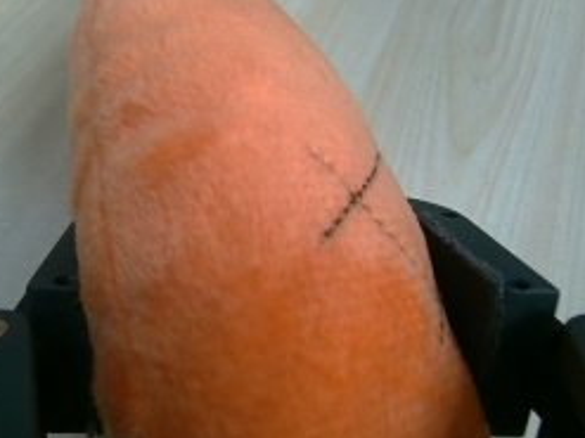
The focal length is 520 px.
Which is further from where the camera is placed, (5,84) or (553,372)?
(5,84)

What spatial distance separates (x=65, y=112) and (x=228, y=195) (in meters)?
0.096

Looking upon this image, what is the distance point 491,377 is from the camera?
78mm

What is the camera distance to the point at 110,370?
6.1cm

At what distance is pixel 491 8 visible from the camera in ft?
0.718

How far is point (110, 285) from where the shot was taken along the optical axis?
0.061 metres

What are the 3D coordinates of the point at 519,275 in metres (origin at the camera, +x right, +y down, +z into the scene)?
(0.032, 0.008, 0.078)

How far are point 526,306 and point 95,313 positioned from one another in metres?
0.058

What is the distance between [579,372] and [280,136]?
0.153 feet

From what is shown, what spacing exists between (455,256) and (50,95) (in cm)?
11.2

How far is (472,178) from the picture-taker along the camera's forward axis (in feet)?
0.568

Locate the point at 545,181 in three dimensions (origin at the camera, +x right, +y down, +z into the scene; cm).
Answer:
(8.3, -1.3, 18.3)

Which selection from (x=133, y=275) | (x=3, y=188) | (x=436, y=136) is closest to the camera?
(x=133, y=275)

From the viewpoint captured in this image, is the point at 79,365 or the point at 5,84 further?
the point at 5,84

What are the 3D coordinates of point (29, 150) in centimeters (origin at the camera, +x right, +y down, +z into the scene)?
(-6.9, -1.8, 12.6)

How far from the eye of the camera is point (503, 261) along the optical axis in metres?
0.082

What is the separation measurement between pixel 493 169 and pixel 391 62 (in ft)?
0.163

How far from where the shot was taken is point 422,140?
0.569ft

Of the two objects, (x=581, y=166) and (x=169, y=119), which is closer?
(x=169, y=119)

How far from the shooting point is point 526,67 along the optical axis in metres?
0.208

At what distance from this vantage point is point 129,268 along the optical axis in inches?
2.36

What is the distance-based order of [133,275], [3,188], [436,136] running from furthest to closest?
[436,136] → [3,188] → [133,275]
